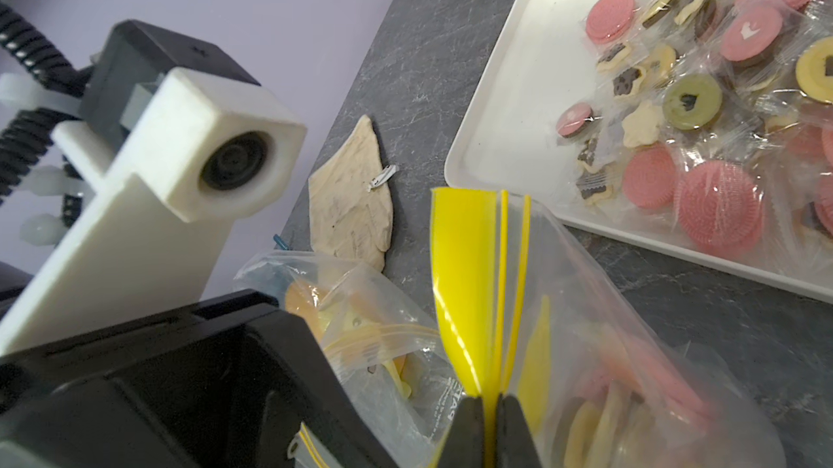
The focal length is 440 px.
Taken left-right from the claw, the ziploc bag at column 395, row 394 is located 0.074 m left.
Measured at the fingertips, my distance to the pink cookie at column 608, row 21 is 0.337 m.
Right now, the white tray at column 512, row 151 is 0.305 m from the gripper tips.
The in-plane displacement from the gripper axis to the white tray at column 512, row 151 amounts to 0.024 m right and 0.069 m down.
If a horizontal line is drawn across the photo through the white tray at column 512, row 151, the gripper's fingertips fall below it.
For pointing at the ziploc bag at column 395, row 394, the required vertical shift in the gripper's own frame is down.
